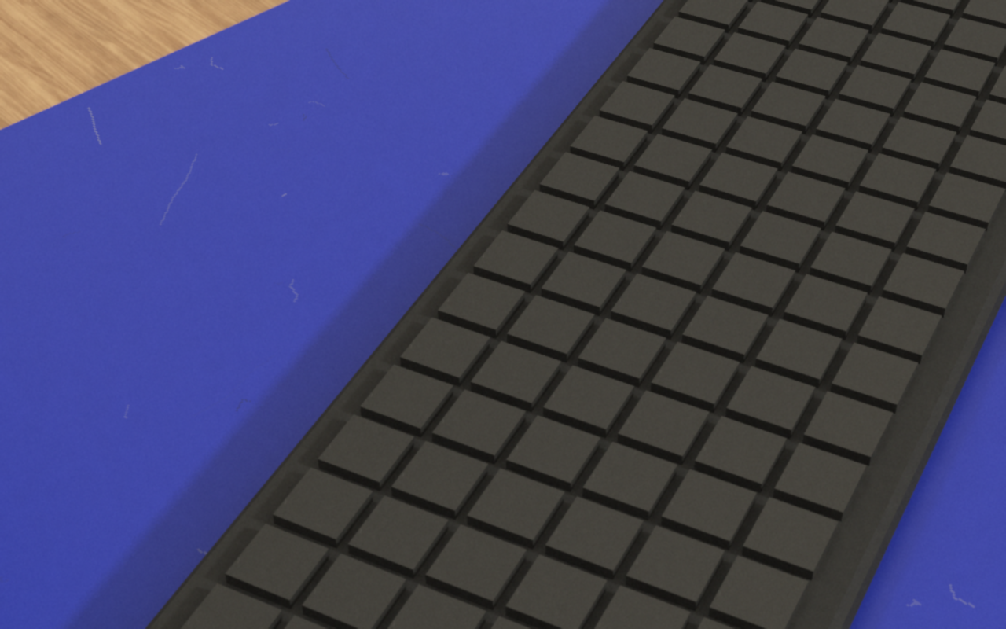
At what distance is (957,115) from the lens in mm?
527

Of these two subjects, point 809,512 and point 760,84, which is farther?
point 760,84

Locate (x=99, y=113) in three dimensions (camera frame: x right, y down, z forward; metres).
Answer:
(-0.119, -0.059, 0.556)

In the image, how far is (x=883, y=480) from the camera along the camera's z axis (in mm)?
426

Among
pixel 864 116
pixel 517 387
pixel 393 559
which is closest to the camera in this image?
pixel 393 559

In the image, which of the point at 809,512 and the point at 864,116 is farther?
the point at 864,116

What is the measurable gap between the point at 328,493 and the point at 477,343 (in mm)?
59

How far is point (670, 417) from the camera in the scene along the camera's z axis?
437 millimetres

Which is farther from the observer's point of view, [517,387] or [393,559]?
[517,387]

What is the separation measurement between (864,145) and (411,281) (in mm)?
130

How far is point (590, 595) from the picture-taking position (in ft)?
1.302

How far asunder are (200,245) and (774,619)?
19.9 cm

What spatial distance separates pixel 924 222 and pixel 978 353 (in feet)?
0.123

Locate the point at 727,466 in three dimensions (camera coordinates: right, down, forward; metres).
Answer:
(0.050, 0.034, 0.425)

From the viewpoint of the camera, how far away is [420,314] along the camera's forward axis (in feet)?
1.536

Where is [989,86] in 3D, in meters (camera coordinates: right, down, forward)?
(0.139, -0.065, 0.543)

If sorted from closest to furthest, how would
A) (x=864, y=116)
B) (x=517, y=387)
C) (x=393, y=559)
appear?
(x=393, y=559) < (x=517, y=387) < (x=864, y=116)

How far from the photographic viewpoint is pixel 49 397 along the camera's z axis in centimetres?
46.6

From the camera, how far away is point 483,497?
1.371 feet

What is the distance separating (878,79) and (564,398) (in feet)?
0.526

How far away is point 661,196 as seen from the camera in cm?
49.9

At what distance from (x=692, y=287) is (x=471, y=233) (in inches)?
2.40

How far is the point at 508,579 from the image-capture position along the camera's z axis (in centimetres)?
40.1
